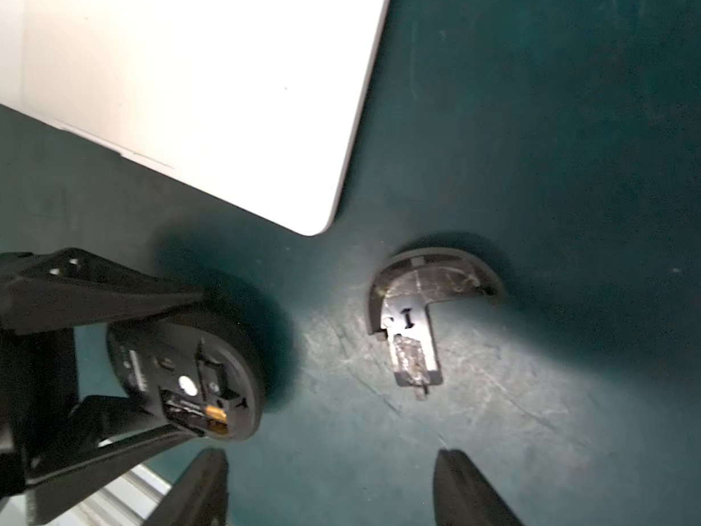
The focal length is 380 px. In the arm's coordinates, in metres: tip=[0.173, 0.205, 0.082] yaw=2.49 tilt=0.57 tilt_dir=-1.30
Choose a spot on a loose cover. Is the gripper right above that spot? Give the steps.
Loose cover: pixel (414, 301)
Going straight down, the gripper lands at: (402, 363)
Error right in the image ≈ 0.004 m
Error up in the image ≈ 0.026 m
Image right, in the arm's axes = (cos(yaw), sin(yaw)) = (cos(2.49), sin(2.49)) = (-0.795, 0.606)
Image up, in the arm's axes = (-sin(yaw), cos(yaw)) = (-0.606, -0.795)
Move = error right × image right + error up × image up = 0.004 × (-0.795, 0.606) + 0.026 × (-0.606, -0.795) = (-0.019, -0.018) m
Target = tip + move = (0.173, 0.205) + (-0.019, -0.018) = (0.154, 0.187) m
Distance to move = √((-0.019)² + (-0.018)²) = 0.026 m
Lined up (within 0.02 m)? 0.026 ≥ 0.02, so no
